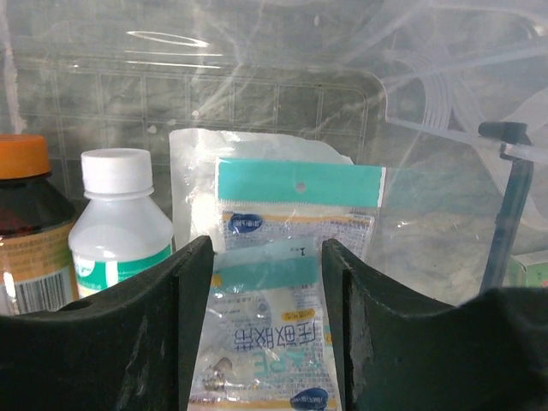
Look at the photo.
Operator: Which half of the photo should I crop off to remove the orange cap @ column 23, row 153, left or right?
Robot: left
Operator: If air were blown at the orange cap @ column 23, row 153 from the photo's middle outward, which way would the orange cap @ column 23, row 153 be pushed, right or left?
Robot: left
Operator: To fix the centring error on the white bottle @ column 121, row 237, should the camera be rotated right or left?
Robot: left
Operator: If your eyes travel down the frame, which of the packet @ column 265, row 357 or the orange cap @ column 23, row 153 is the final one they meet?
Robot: the packet
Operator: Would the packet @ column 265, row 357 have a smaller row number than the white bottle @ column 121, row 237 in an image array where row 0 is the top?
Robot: no
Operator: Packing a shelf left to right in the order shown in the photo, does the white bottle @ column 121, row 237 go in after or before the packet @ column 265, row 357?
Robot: before
